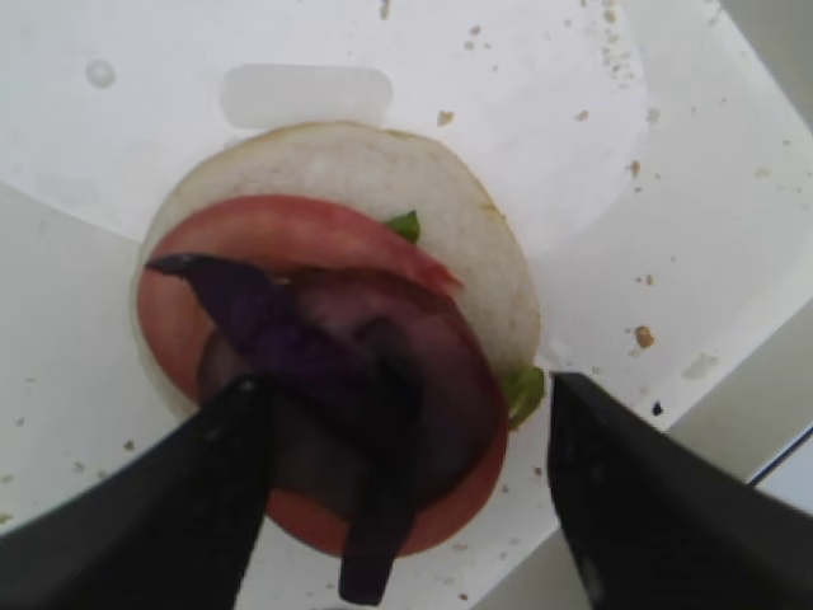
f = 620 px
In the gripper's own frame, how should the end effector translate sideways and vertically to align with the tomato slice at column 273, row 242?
You'd move 28 mm left and 30 mm up.
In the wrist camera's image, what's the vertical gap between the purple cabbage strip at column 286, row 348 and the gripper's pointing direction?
Estimate: 15 mm up.
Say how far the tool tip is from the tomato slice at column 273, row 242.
It measures 46 mm.
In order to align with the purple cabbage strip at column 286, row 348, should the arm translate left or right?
I'm going with left.
